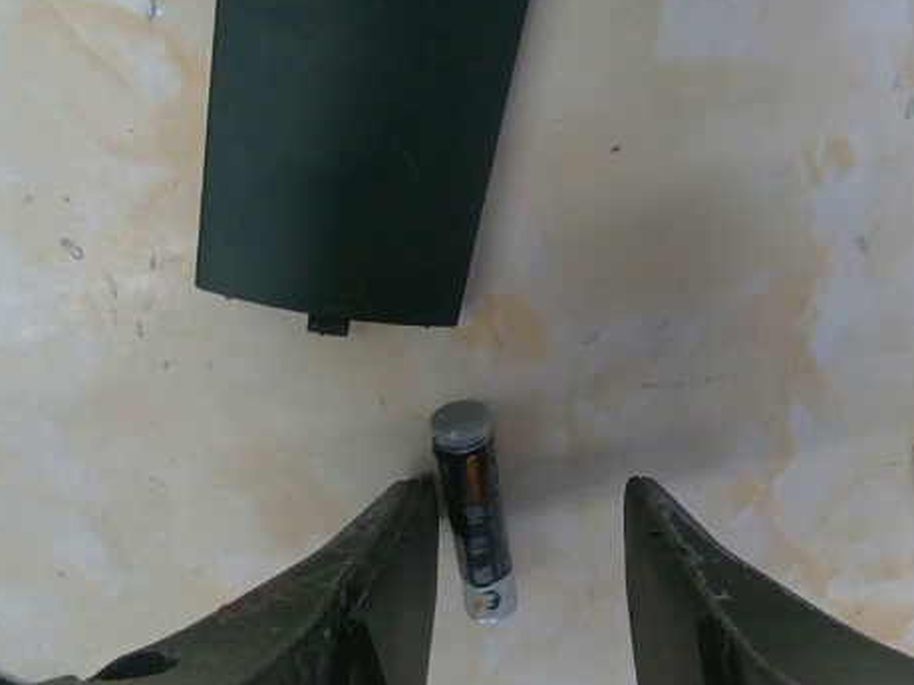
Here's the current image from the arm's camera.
lateral move to align with the tiny dark grey cylindrical battery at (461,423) (inches) = left by 0.4
jaw tips to the tiny dark grey cylindrical battery forward along the tool axis (inches) = 0.2
